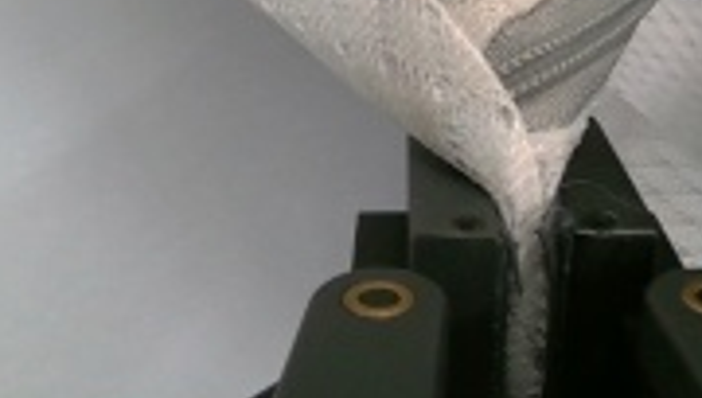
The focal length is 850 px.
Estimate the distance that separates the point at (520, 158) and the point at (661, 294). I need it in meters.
Just about 0.023 m.
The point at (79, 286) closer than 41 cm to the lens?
yes
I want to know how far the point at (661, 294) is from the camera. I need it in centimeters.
It's about 7.4 cm away.
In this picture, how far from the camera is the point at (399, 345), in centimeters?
I'd say 6.9 cm.
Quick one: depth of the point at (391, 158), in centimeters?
Close to 20.5 cm.
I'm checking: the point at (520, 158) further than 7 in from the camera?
no
